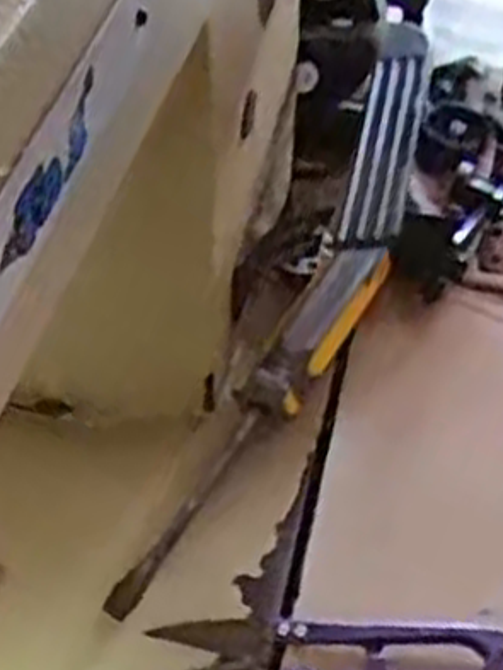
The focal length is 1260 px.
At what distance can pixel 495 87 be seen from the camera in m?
0.541

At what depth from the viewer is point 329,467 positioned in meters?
0.395

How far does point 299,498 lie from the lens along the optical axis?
0.389 m

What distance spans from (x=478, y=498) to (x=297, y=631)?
0.078 m

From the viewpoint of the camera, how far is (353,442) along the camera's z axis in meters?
0.401

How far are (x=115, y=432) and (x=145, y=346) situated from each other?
0.093 feet

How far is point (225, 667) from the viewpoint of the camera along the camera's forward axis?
338mm

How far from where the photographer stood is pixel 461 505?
1.266 feet

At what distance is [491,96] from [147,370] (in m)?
0.218

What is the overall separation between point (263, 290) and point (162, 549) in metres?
0.116

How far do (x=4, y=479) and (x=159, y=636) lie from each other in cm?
7.2

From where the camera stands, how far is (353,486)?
15.35 inches

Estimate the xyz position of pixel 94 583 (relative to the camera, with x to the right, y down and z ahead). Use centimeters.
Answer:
(-4.5, 7.1, 35.5)

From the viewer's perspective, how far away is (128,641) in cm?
34.2

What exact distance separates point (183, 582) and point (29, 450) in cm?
6.7

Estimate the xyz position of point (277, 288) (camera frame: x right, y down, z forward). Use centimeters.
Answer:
(0.9, -1.6, 44.6)

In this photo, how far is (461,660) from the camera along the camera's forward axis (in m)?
0.343

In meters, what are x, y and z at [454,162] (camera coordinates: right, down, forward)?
(0.079, -0.066, 0.493)
